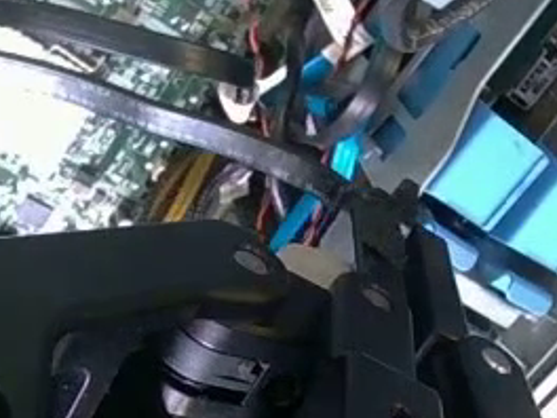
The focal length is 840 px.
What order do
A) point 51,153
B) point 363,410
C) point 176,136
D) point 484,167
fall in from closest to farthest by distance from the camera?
point 363,410
point 176,136
point 484,167
point 51,153

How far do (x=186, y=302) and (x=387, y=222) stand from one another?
55 millimetres

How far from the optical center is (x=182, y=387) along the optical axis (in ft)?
0.35

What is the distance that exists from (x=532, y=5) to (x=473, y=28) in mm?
25

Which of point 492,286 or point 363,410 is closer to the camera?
point 363,410

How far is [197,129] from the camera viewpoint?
154 mm

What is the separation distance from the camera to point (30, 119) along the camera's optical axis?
32.5 cm

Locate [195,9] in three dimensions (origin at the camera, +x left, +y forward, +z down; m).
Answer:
(0.030, 0.321, -0.073)

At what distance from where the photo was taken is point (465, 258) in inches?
8.64

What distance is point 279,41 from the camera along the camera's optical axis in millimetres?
313

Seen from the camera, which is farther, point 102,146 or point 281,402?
point 102,146

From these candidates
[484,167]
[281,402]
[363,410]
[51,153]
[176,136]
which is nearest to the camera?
[363,410]

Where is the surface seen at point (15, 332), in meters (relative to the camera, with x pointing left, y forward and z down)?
(0.025, 0.081, 0.012)

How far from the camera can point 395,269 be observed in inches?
5.15

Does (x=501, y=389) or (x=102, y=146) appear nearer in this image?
(x=501, y=389)

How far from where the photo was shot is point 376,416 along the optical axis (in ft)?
0.28

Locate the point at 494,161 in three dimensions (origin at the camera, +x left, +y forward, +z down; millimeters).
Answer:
(-56, 214, -12)

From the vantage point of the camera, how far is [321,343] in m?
0.11

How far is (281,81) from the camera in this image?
265 millimetres

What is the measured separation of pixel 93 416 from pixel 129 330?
1.3cm

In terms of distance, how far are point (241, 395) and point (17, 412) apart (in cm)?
4.1

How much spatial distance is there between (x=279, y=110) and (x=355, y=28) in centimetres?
3.5

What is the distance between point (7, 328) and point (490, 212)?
161 millimetres
